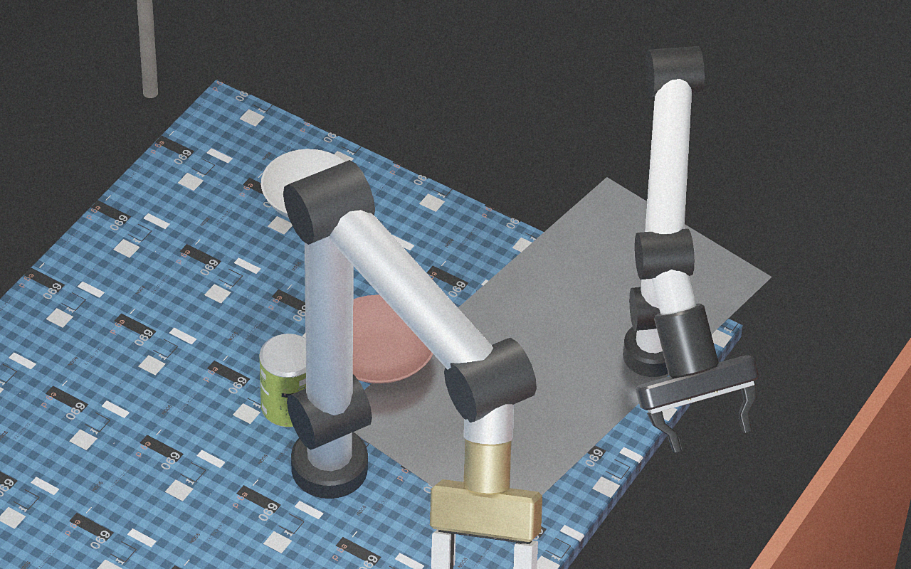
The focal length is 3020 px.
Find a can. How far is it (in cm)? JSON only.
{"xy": [281, 375], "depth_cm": 388.3}
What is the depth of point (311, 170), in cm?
425.8
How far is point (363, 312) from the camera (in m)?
4.077
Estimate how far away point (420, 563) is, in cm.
382.1
